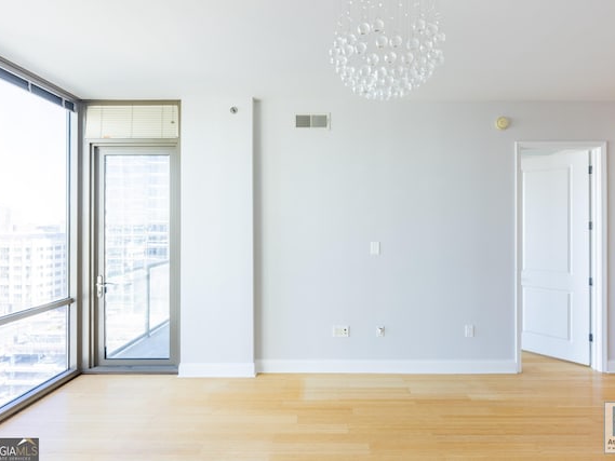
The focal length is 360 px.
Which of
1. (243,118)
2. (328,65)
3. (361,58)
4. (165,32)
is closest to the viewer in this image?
(361,58)

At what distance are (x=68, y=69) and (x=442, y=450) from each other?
403 centimetres

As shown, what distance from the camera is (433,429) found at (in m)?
2.59

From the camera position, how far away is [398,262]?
358 centimetres

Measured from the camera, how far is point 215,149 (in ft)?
11.6

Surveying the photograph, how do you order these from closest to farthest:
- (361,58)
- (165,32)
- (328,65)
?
(361,58)
(165,32)
(328,65)

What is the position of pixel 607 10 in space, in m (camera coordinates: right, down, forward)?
(1.77, -1.30, 2.06)

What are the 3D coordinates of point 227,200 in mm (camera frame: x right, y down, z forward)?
(-788, -300, 3547)

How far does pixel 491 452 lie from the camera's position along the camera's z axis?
231 cm

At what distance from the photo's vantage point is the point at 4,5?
2128 mm

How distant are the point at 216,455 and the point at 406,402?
61.7 inches

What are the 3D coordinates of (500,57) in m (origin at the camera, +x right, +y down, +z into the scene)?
(1.47, -1.31, 2.68)

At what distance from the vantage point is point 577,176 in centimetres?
375

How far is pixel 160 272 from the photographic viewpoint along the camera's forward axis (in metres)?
3.72

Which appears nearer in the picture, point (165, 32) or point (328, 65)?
point (165, 32)

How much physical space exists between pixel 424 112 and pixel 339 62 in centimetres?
207

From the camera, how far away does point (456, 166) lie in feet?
11.7

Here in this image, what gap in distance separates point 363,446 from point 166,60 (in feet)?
10.4

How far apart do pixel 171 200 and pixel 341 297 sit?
198 centimetres

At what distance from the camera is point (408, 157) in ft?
11.7

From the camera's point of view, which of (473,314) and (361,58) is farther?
(473,314)

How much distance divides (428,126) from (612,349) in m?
2.93
